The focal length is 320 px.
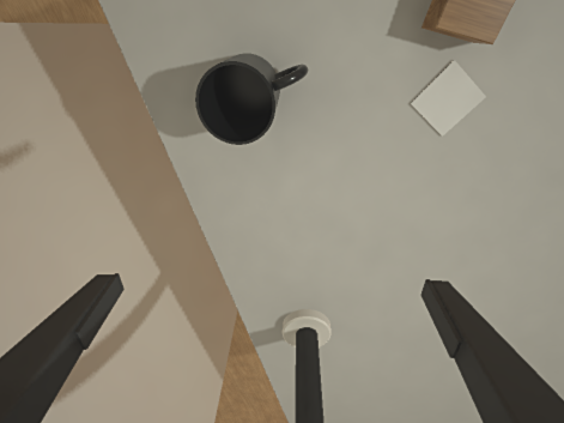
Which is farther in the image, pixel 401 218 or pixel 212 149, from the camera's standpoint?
pixel 401 218

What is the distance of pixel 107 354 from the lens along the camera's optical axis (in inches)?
28.59

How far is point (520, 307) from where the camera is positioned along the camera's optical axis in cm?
55.5

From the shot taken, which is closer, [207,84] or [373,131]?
[207,84]

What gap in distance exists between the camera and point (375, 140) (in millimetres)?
419

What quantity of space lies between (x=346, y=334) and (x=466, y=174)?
35.7cm

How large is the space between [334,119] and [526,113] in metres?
0.23

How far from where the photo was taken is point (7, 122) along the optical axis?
0.61m

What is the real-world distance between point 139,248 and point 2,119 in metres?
0.44

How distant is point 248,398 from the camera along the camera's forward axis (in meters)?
2.14

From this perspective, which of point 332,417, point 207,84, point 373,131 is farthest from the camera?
point 332,417

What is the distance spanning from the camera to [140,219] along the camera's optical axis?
0.96m

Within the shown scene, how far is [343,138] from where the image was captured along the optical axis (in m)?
0.42

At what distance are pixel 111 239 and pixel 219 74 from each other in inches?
24.31

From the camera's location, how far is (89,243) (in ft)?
2.44

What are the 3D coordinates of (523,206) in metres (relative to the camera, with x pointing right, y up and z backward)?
(0.347, 0.007, -0.458)

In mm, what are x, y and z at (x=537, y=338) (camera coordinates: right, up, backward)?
(476, -237, -592)
